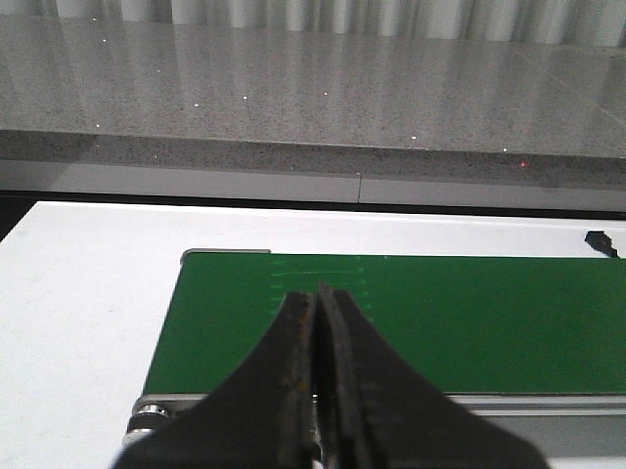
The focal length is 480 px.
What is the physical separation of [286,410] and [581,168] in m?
0.636

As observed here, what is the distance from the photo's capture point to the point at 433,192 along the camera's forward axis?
63.1 cm

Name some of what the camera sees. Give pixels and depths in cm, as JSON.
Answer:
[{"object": "green belt", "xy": [469, 321], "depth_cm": 38.3}]

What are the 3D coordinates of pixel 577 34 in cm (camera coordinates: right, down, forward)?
(61.8, -41.8, 113.4)

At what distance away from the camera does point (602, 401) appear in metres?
0.330

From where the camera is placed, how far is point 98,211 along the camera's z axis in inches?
24.14

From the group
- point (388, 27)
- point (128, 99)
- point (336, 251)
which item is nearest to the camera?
point (336, 251)

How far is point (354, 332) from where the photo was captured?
9.5 centimetres

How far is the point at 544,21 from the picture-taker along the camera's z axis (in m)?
1.117

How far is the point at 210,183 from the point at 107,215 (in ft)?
0.439

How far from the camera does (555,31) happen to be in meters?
1.127

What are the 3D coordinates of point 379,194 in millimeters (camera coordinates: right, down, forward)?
(86, -24, 631)

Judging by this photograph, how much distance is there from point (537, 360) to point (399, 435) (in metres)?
0.338

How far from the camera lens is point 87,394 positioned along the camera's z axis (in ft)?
1.274

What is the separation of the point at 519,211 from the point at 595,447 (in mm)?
345

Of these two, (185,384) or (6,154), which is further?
(6,154)

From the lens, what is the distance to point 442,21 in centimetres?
111.8

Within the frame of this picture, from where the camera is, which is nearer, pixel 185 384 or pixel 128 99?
pixel 185 384
